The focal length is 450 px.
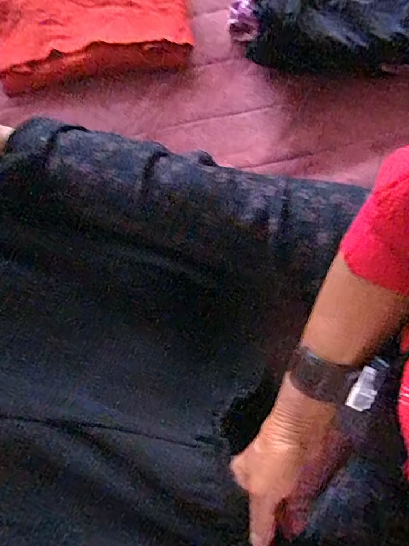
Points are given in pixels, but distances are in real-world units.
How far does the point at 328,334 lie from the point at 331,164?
1.231ft

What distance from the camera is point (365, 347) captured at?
0.368 m

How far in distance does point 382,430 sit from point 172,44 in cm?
61.9

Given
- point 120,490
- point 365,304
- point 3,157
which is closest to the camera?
point 365,304

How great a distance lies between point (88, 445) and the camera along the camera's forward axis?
514 millimetres

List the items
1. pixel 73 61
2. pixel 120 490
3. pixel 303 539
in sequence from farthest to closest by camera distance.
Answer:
pixel 73 61 > pixel 120 490 > pixel 303 539

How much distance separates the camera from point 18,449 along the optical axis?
0.532m

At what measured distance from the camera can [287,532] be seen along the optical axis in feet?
1.437

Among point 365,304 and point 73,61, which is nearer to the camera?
point 365,304

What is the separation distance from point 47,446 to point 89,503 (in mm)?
81

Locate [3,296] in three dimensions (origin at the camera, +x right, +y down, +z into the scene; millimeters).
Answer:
(-265, 31, 600)

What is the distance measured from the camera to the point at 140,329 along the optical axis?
55.0 centimetres

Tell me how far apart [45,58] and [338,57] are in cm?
45.0

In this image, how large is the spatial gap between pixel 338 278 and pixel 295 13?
0.458 metres

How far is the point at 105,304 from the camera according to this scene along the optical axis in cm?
56.8

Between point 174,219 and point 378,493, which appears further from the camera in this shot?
point 174,219

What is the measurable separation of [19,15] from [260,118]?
16.77 inches

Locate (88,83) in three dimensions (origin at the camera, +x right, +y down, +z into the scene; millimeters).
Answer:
(-180, -293, 710)

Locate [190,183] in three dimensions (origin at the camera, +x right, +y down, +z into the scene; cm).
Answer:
(-1.7, -10.4, 53.2)

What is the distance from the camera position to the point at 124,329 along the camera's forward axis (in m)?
0.555

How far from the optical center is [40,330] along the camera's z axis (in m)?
0.577

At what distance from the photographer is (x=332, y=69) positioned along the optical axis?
2.209ft

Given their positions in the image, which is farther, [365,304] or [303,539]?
[303,539]
